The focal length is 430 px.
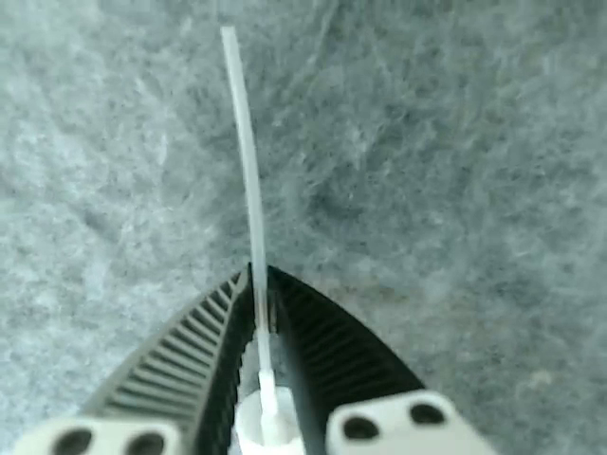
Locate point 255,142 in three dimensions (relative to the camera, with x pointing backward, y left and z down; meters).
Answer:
(-0.115, 0.013, -0.024)

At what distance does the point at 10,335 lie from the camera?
13.5 cm

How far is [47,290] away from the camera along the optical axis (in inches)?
5.14

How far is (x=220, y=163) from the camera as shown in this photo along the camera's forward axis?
117mm

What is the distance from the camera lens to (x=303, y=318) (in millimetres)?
105

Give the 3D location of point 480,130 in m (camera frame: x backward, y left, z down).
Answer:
(-0.113, -0.047, -0.026)

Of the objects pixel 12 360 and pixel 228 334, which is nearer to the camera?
pixel 228 334

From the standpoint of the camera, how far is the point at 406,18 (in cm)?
10.6

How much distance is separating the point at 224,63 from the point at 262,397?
3.81 inches

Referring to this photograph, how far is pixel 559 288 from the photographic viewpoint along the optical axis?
0.126 metres

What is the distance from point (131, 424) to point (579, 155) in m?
0.123

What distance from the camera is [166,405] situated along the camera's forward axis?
3.19 inches

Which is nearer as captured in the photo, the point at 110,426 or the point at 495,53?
the point at 110,426

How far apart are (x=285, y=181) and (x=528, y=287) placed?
0.256 feet

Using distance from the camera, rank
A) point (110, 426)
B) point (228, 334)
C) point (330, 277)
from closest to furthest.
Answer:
point (110, 426)
point (228, 334)
point (330, 277)

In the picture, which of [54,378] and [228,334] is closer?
[228,334]

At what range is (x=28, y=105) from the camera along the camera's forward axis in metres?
0.113

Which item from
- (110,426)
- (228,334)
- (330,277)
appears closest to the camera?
(110,426)

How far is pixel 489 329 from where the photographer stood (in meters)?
0.130

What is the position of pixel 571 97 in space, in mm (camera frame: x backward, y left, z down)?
(-111, -70, -34)

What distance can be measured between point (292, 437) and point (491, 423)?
66 millimetres

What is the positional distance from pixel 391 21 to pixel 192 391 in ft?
0.317
